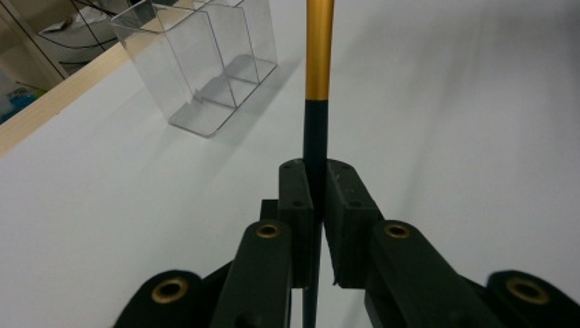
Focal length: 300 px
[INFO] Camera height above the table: 18.8 centimetres
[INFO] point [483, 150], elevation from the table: 0.0 centimetres
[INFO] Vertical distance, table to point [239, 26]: 7.2 centimetres
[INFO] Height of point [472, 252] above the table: 0.0 centimetres
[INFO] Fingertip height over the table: 9.6 centimetres
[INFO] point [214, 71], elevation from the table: 5.4 centimetres
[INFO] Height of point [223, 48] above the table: 6.5 centimetres
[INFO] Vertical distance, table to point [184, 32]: 9.5 centimetres
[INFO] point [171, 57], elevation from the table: 8.3 centimetres
